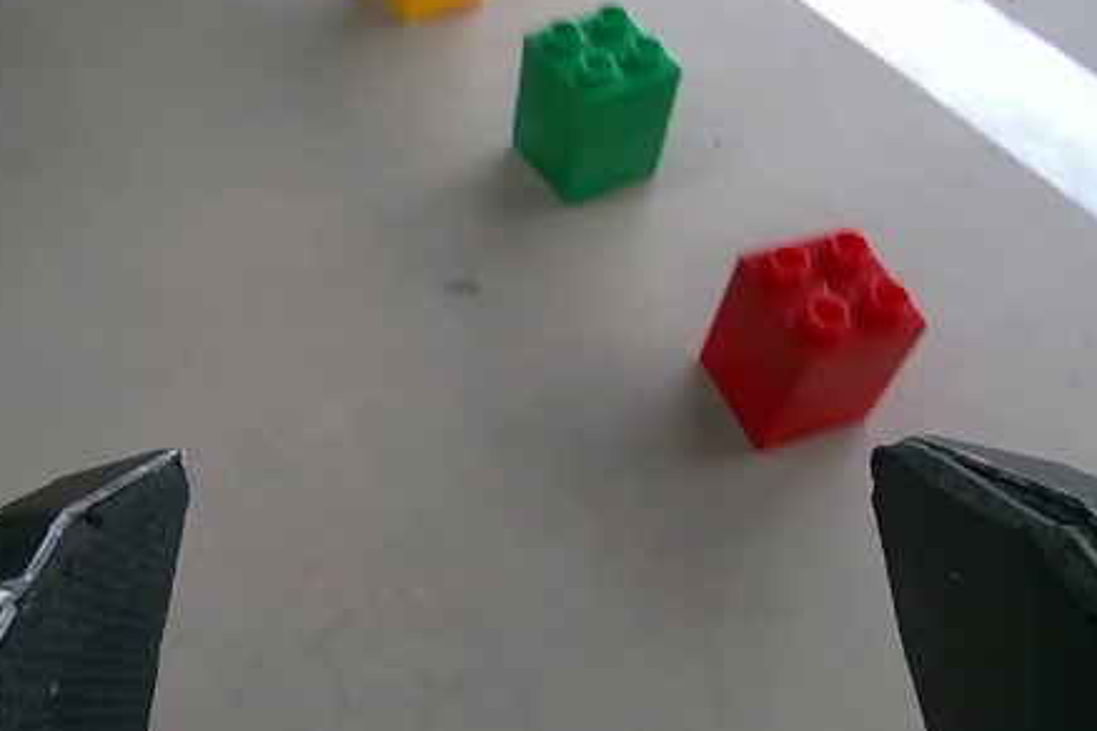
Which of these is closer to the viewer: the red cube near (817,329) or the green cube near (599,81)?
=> red cube
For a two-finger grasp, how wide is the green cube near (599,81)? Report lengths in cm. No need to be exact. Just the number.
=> 4
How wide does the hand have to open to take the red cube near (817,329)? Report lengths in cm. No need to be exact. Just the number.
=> 5
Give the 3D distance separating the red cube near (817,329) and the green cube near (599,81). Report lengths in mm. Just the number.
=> 85
